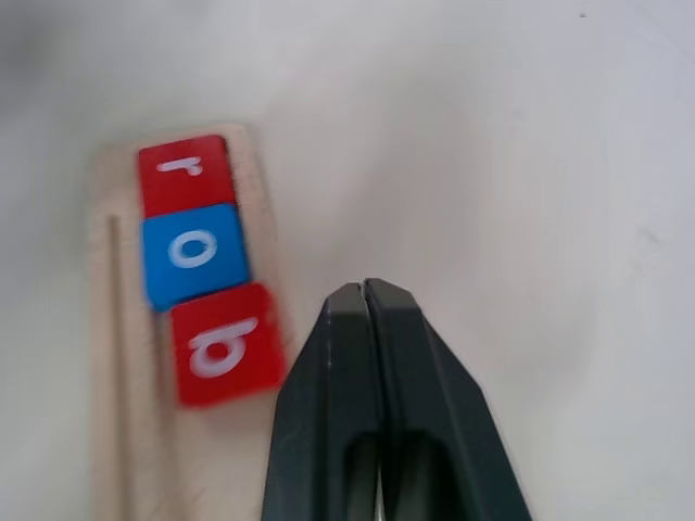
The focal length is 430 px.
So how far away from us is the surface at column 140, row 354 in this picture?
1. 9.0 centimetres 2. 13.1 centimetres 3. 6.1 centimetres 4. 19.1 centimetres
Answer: 2
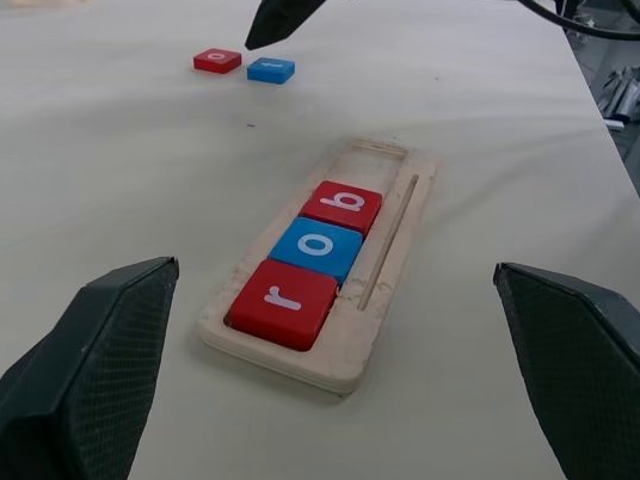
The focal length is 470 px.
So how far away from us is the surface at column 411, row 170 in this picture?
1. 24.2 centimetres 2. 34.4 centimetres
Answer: 1
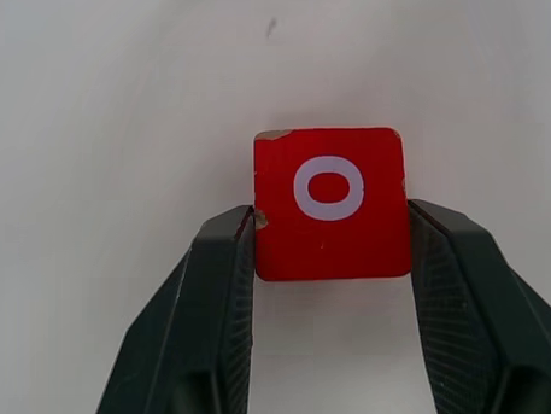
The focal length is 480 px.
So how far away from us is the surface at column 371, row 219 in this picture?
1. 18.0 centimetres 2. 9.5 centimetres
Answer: 2
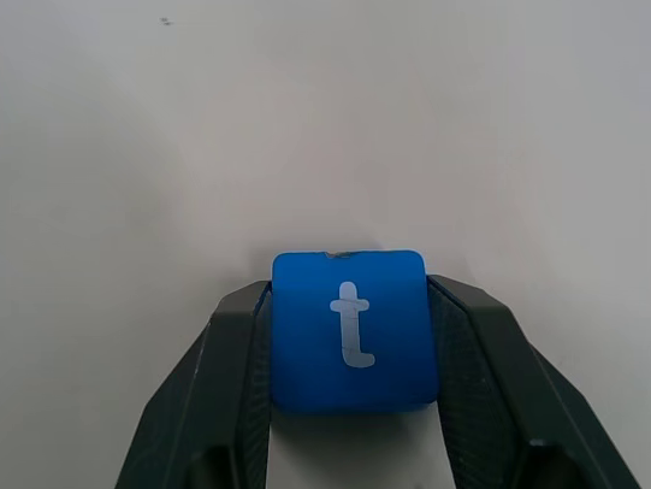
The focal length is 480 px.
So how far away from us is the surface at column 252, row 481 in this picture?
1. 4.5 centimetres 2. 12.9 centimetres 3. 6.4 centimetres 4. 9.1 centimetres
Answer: 3
